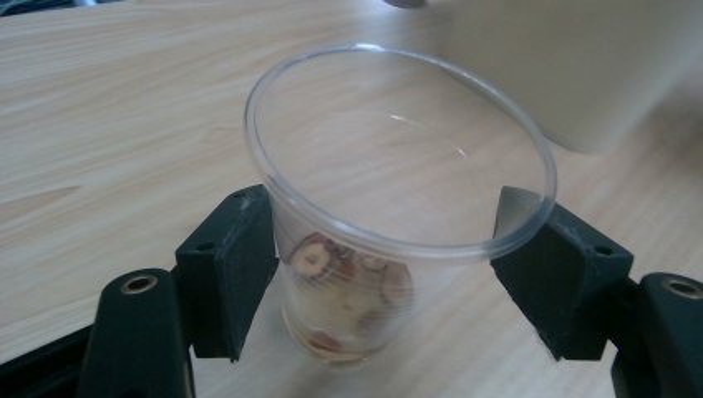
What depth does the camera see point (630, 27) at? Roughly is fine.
19cm
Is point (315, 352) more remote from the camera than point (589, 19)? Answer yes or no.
no
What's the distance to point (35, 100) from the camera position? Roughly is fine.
21cm
